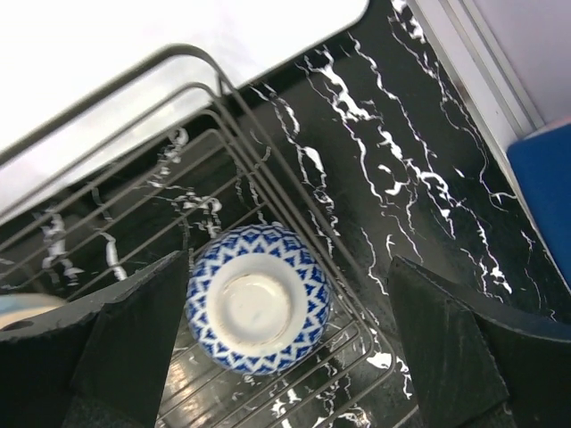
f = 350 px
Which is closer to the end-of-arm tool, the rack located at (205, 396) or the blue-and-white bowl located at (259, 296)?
the blue-and-white bowl

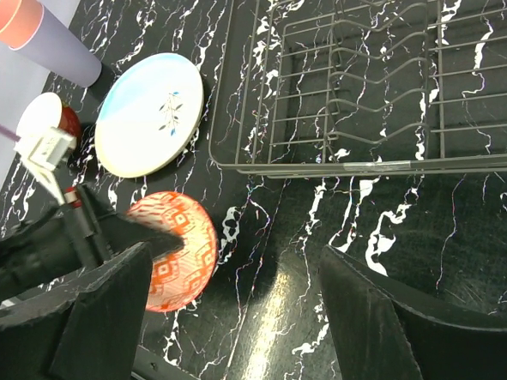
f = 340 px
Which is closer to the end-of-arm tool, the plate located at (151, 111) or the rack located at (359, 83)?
the rack

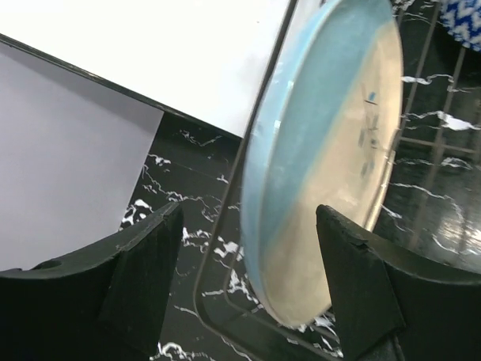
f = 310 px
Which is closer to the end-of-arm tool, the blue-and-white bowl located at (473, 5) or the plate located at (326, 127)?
the plate

